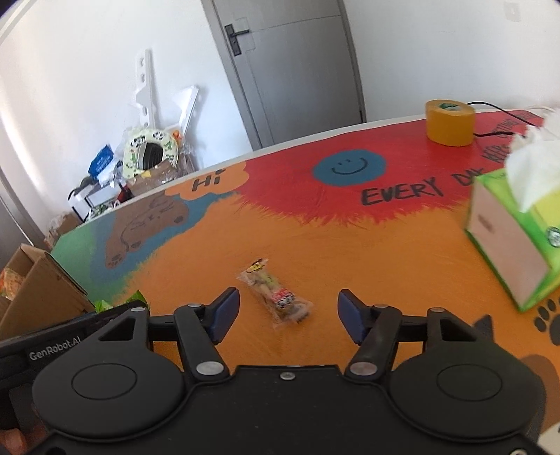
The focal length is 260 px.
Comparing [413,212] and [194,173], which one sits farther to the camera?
[194,173]

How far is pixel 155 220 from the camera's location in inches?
13.88

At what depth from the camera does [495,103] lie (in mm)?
510

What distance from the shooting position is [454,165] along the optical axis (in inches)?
10.72

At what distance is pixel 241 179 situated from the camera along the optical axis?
14.50 inches

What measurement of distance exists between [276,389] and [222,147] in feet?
6.260

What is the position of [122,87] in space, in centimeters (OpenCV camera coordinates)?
(-115.9, -100.9, 135.2)

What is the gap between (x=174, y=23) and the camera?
1.160m

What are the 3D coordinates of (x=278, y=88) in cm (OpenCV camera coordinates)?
(-6.5, -95.8, 156.8)

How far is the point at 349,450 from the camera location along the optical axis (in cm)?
3.3

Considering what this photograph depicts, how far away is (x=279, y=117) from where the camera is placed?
1.702 m

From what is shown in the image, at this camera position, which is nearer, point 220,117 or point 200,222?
point 200,222

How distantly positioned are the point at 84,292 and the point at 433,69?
3.839 ft

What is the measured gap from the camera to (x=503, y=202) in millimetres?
132

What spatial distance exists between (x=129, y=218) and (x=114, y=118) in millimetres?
1690

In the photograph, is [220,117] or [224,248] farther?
[220,117]

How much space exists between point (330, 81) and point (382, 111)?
442mm

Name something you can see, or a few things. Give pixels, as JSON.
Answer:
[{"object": "clear snack packet", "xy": [277, 298]}]
